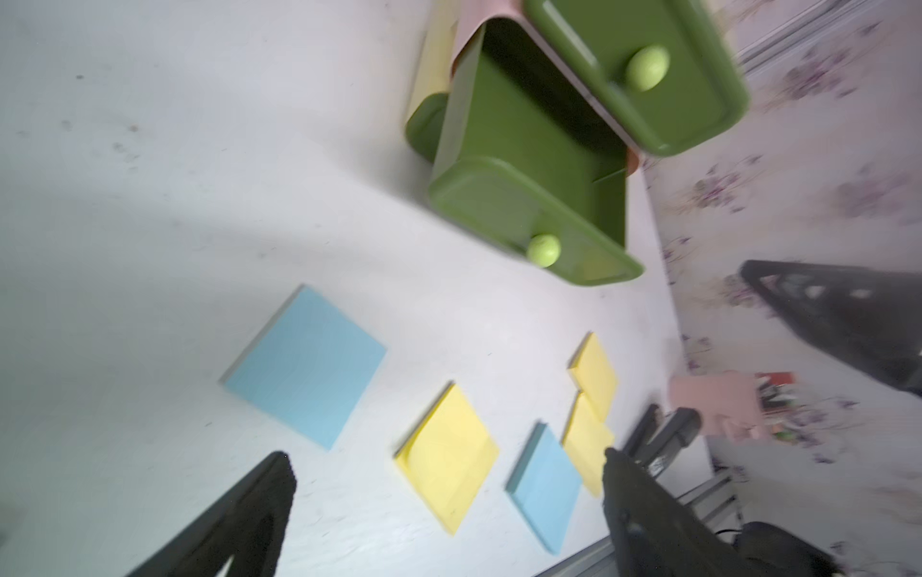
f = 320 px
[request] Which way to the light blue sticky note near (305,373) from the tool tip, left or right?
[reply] Left.
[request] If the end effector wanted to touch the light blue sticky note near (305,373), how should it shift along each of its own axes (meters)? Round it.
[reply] 0.10 m left, 0.06 m down, 0.11 m forward.
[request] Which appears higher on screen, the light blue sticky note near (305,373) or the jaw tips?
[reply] The light blue sticky note near (305,373).
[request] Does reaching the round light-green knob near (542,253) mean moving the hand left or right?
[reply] Right.
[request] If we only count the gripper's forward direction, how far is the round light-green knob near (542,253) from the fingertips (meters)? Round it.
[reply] About 0.16 m.
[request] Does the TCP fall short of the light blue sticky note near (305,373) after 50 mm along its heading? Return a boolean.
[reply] True
